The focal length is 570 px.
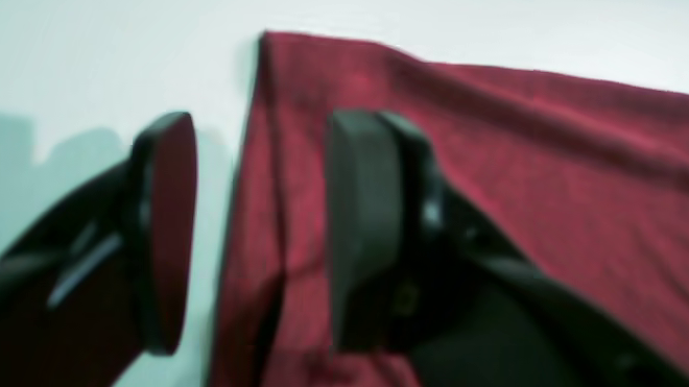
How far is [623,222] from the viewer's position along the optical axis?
22.0cm

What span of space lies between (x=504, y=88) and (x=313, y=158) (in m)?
0.084

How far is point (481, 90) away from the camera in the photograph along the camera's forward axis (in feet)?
0.729

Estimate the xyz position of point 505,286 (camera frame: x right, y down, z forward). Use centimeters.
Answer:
(2.0, 1.2, 7.5)

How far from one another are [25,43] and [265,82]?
0.081m

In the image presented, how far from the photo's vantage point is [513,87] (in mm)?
227

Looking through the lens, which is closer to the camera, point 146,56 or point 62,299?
point 62,299

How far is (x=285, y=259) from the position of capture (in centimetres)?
17.7

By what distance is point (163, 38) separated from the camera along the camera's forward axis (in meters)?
0.192

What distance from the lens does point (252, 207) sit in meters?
0.179

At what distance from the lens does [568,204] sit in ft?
0.708

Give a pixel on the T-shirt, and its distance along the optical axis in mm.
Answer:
(642, 208), 225 mm

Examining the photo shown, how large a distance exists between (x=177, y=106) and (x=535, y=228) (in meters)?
0.131

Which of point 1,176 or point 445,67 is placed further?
point 445,67

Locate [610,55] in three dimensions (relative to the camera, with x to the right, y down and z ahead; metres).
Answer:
(0.108, -0.057, 0.248)

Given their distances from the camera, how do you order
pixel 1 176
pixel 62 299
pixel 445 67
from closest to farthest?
pixel 62 299 < pixel 1 176 < pixel 445 67

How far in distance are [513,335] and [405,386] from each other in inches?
4.24

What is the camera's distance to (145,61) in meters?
0.187
